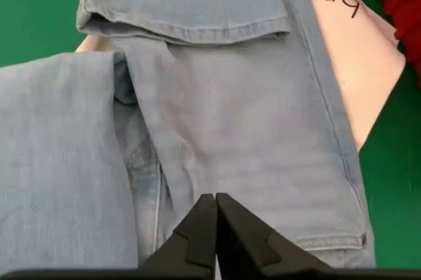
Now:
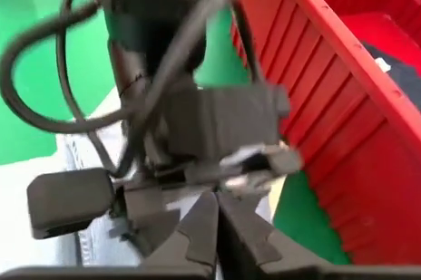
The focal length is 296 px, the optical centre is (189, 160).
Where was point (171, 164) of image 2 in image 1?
moved
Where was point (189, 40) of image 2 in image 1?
out of view
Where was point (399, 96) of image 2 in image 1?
out of view
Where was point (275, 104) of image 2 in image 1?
out of view
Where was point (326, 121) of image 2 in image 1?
out of view
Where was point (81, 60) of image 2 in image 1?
out of view
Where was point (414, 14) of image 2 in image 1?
out of view
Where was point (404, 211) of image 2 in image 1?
out of view
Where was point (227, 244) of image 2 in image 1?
on the gripper
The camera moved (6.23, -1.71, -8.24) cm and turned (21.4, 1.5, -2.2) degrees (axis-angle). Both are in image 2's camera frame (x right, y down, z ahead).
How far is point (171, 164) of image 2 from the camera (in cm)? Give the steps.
In image 1: it moved, so can't triangulate
Depth by eye: about 18.0 cm
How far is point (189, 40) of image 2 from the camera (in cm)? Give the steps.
In image 1: out of view, so can't triangulate
Depth by eye: about 16.2 cm
